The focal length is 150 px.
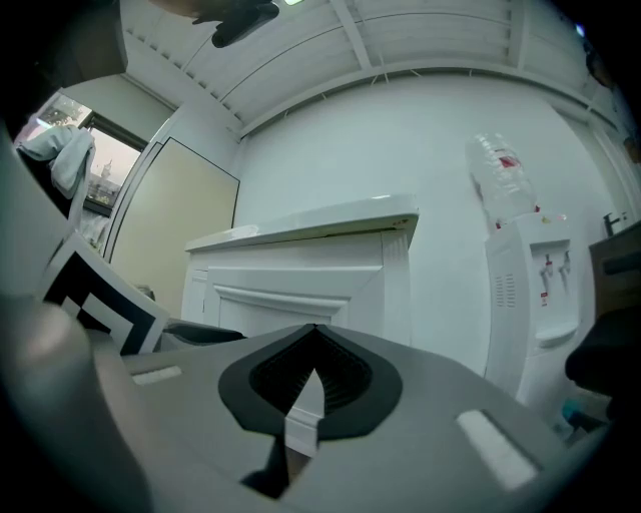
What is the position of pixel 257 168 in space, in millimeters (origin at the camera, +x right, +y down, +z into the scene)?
(-682, -931, 1465)

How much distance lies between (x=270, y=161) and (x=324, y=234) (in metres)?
1.477

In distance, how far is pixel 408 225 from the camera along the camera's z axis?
26.6 centimetres

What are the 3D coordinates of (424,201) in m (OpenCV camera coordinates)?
(0.538, -0.268, 0.671)

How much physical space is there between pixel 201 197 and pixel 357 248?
4.987 feet

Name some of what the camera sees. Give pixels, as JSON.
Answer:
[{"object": "water dispenser", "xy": [535, 291]}]

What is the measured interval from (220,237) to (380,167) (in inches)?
36.68

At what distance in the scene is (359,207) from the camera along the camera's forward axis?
278mm

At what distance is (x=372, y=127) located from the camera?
93.0cm

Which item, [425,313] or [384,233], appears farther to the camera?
[425,313]

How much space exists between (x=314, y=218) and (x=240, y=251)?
0.993ft

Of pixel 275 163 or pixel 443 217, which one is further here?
pixel 275 163

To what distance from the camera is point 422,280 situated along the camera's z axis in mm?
606

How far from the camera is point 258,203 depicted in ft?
4.171

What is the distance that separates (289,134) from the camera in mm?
1385

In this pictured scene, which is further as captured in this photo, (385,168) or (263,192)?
(263,192)

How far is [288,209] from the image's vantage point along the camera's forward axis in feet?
3.534

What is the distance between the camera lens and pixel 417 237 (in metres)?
0.656
